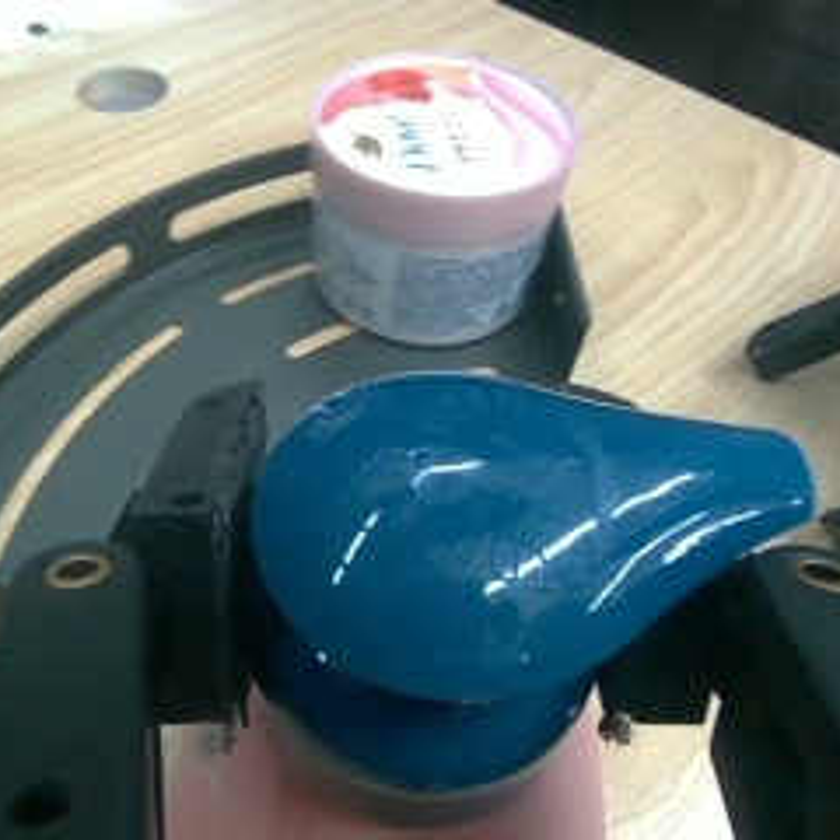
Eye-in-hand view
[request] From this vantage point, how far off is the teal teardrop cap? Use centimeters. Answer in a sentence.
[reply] The teal teardrop cap sits about 7.4 cm away.
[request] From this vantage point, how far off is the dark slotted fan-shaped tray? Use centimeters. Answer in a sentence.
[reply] The dark slotted fan-shaped tray sits about 27.4 cm away.
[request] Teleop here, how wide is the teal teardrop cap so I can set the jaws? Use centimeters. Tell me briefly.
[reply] Close to 4.6 cm.
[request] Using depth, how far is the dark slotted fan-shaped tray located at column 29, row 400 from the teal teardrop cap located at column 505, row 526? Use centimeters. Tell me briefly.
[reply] Looks like 23.8 cm.
